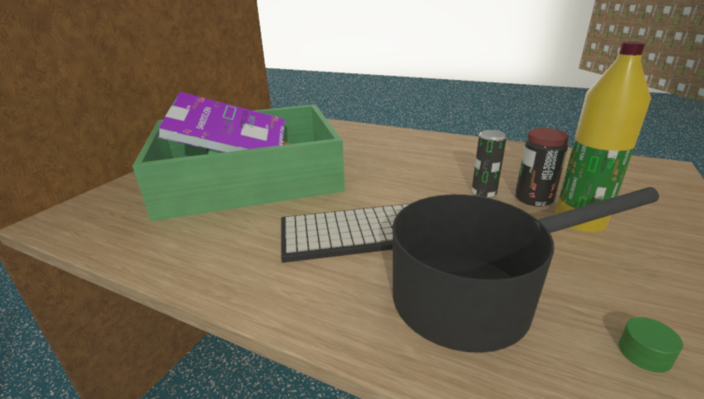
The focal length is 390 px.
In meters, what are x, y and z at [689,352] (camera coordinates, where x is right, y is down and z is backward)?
(0.406, 0.183, -0.464)

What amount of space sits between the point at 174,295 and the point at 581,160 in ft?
2.269

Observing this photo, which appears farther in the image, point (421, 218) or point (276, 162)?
point (276, 162)

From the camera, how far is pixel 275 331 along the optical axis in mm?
510

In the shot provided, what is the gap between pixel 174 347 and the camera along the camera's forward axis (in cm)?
123.0

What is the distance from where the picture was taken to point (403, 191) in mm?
848

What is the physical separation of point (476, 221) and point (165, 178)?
570mm

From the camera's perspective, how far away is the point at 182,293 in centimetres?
57.9

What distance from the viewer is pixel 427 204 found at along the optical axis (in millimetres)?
584

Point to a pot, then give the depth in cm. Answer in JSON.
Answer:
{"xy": [480, 253], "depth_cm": 61.7}

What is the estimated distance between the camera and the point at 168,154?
0.955m

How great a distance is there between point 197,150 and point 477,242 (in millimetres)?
752

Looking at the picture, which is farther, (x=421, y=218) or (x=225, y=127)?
(x=225, y=127)

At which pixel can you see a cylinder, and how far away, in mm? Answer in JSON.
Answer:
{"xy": [650, 344], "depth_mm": 434}

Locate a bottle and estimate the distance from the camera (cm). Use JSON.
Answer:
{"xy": [606, 135], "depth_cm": 61.2}

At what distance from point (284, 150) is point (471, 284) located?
483 millimetres

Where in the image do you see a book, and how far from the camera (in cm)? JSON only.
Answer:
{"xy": [219, 125], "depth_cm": 83.1}

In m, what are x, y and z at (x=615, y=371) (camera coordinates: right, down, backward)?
(0.304, 0.198, -0.444)

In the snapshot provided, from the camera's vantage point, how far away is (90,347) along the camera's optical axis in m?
0.970

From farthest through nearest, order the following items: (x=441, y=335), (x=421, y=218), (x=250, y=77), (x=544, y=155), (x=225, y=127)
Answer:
(x=250, y=77) → (x=225, y=127) → (x=544, y=155) → (x=421, y=218) → (x=441, y=335)

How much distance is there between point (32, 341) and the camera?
4.423 feet
